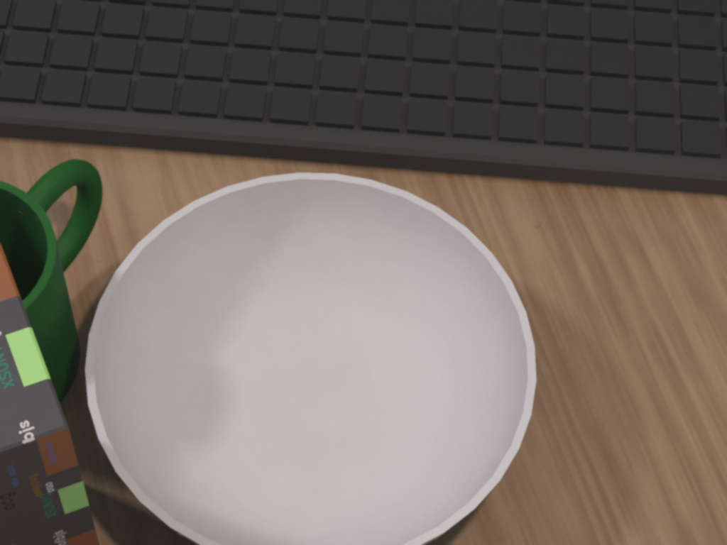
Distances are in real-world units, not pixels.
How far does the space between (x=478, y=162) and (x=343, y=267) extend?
78 mm

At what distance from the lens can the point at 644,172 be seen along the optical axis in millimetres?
697

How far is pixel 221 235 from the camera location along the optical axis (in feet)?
2.144

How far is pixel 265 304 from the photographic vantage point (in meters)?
0.664

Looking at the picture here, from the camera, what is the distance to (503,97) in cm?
70.9

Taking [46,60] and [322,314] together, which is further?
[46,60]

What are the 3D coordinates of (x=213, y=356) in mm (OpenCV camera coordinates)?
(-58, 33, 654)

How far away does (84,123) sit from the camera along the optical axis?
69.9cm

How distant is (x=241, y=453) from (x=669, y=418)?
0.165 meters

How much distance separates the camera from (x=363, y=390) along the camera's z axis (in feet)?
2.131

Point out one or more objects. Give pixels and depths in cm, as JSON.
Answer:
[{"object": "mug", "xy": [30, 258], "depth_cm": 64.2}]

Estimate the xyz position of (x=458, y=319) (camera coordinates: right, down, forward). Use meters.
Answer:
(0.037, 0.018, 0.649)

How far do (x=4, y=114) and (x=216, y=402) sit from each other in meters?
0.157

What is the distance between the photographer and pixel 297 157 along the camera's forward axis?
70.5 centimetres

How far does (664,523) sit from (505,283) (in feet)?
0.353

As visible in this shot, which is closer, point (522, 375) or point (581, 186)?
point (522, 375)

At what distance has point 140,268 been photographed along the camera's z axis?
632mm

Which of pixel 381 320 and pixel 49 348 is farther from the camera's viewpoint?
pixel 381 320
